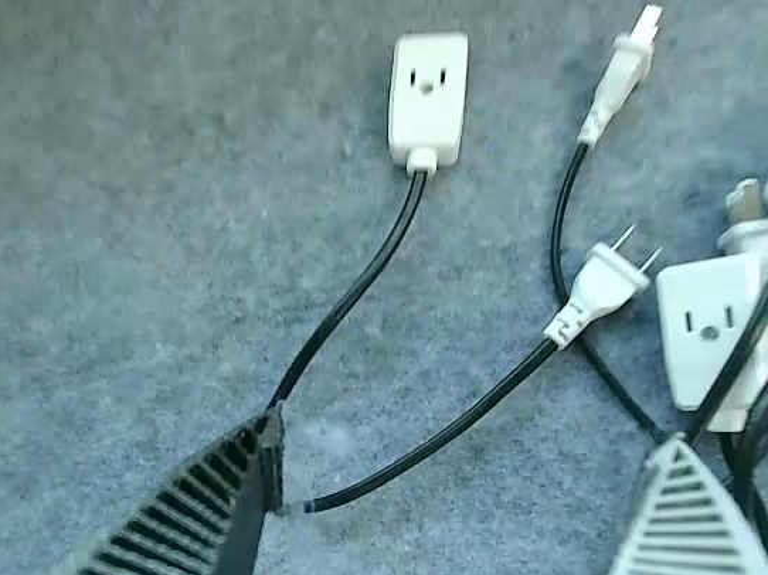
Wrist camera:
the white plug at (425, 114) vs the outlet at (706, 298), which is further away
white plug
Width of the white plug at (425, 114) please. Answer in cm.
3
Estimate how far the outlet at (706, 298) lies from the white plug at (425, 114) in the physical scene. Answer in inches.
5
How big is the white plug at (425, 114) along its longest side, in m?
0.06
